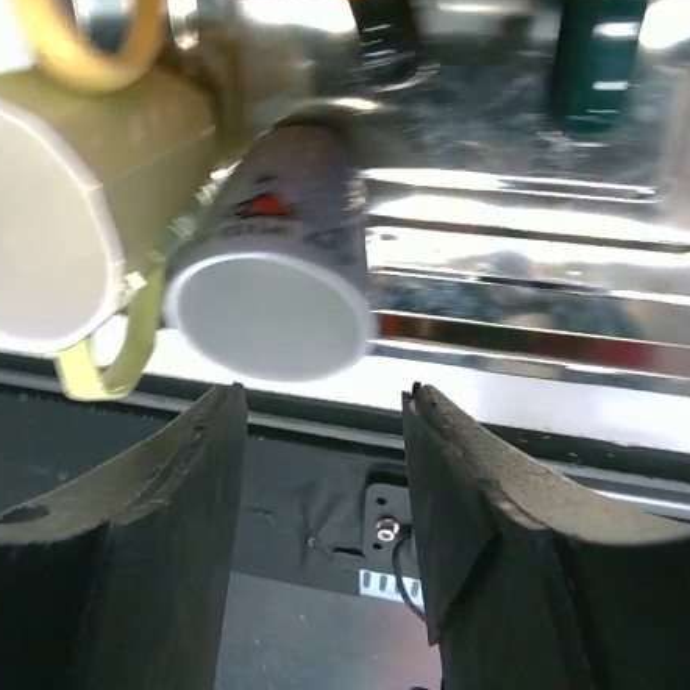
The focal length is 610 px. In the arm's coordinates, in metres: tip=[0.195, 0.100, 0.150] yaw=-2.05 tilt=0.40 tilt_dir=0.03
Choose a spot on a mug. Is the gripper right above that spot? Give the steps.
Mug: pixel (38, 197)
Spot straight below the gripper: (354, 310)
Gap right in the picture: about -0.088 m
Gap up in the picture: about 0.035 m
Picture right, in the arm's axes = (cos(yaw), sin(yaw)) = (cos(-2.05), sin(-2.05)) = (-0.461, -0.887)
Picture up, in the arm's axes = (-sin(yaw), cos(yaw)) = (0.887, -0.461)
Move = gap right * picture right + gap up * picture up = -0.088 * (-0.461, -0.887) + 0.035 * (0.887, -0.461) = (0.072, 0.062) m
New position = tip + move = (0.195, 0.100) + (0.072, 0.062) = (0.267, 0.162) m
Distance to move = sqrt(0.072^2 + 0.062^2) = 0.095 m
Lined up (within 0.02 m)? 0.095 >= 0.02, so no
